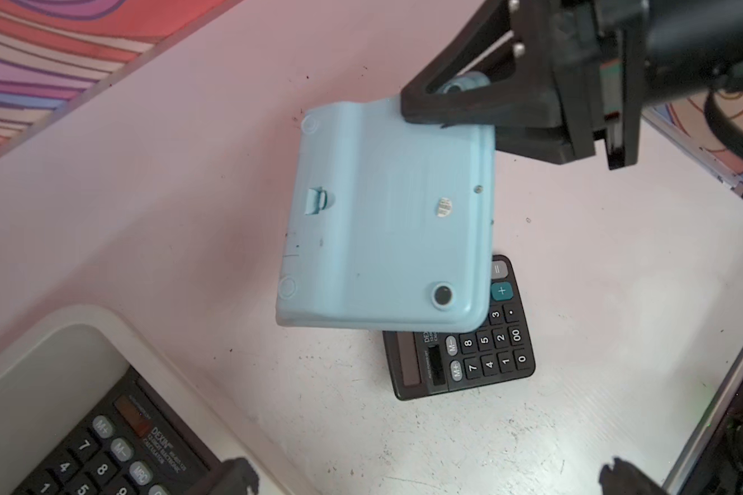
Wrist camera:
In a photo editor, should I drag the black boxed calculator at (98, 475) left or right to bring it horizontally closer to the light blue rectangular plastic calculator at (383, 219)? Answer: right
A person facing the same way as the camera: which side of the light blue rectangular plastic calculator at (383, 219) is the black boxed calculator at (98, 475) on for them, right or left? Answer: left
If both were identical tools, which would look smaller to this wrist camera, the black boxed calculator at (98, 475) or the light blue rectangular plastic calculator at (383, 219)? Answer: the black boxed calculator
